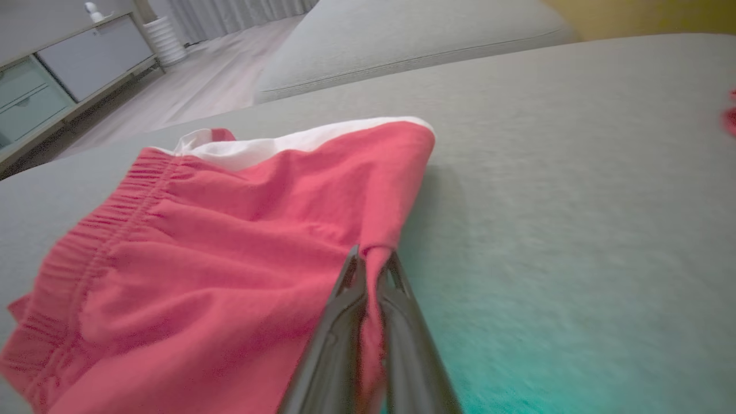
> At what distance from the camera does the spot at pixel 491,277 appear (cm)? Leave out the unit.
10.9
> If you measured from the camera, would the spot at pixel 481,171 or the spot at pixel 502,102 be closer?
spot at pixel 481,171
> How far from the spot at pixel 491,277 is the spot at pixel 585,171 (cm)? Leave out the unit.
7.9
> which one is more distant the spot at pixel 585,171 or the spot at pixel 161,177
spot at pixel 161,177
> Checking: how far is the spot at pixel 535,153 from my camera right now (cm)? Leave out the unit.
15.0
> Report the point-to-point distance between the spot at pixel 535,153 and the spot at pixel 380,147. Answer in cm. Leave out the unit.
8.3
